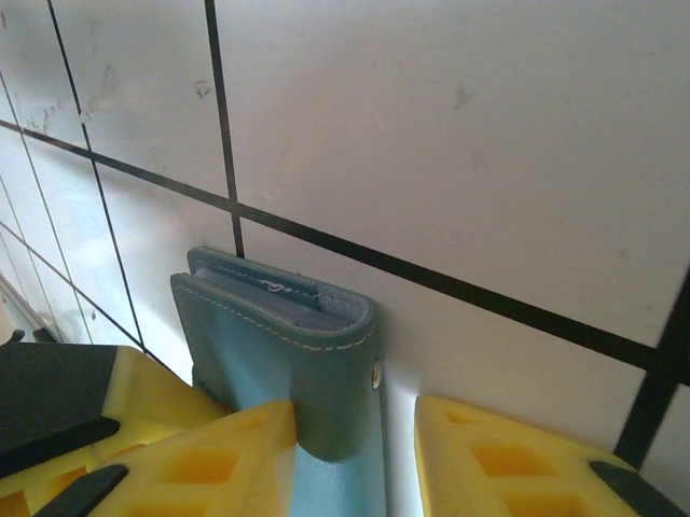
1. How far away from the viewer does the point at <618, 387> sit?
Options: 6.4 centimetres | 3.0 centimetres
6.4 centimetres
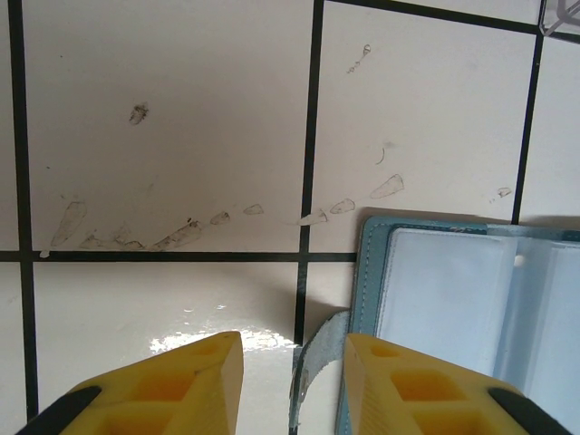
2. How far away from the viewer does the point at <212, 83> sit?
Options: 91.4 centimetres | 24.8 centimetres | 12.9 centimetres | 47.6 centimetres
12.9 centimetres
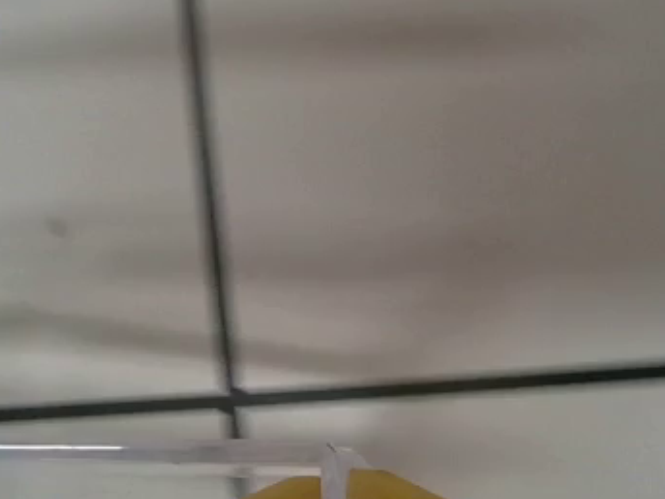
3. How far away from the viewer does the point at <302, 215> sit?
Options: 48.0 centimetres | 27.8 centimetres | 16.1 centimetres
16.1 centimetres
